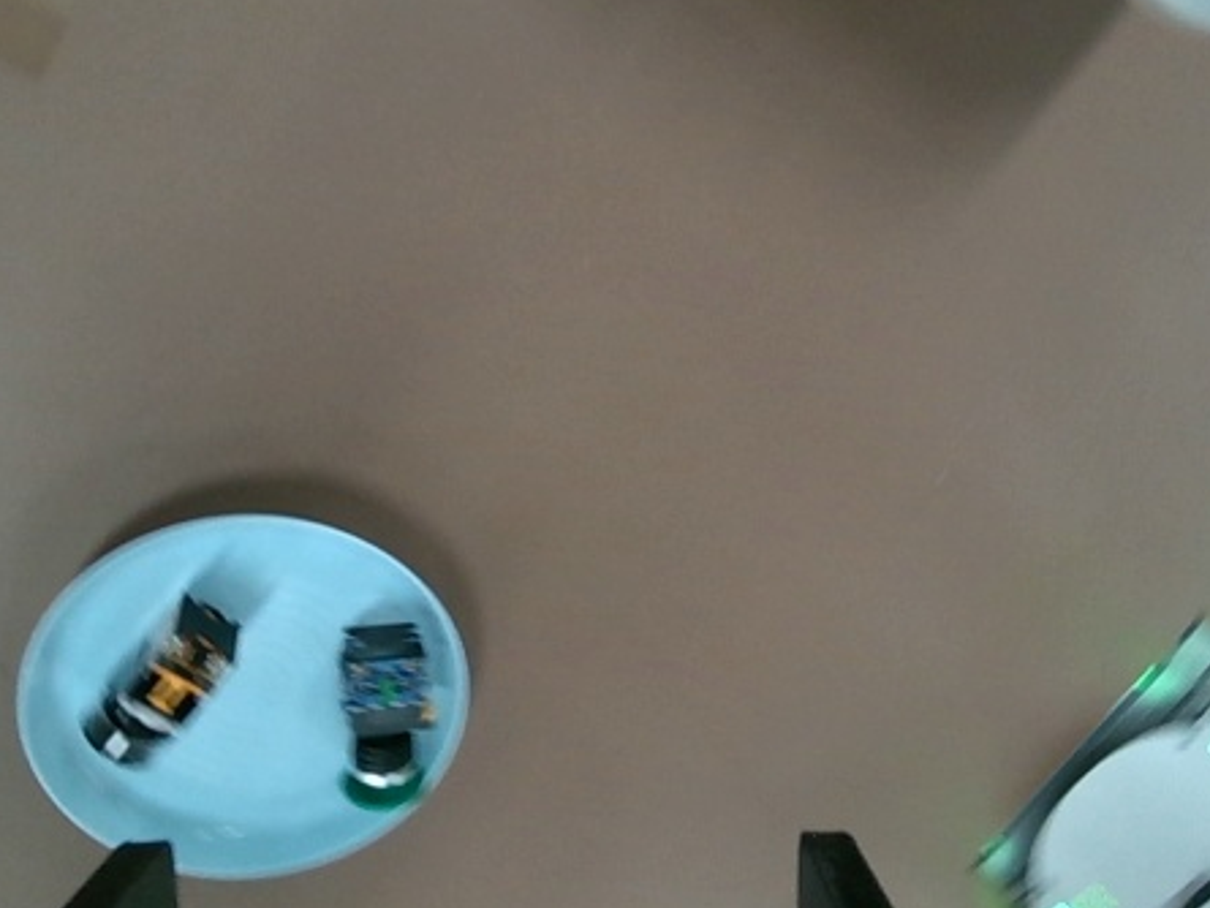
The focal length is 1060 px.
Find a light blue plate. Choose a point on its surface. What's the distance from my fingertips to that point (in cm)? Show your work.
Where the fingertips would meet: at (494, 855), depth ~ 16.4 cm
Light blue plate: at (246, 797), depth ~ 49.3 cm
Ahead = object depth - fingertip depth = 49.3 - 16.4 = 32.9 cm
Right of the fingertips ~ -13.7 cm
Down from the fingertips ~ 9.7 cm
Distance = sqrt(ahead**2 + right**2 + down**2) = sqrt(32.9**2 + (-13.7)**2 + 9.7**2) = 36.9 cm
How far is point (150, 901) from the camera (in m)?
0.141
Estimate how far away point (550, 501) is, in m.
0.471
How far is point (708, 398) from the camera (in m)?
0.470
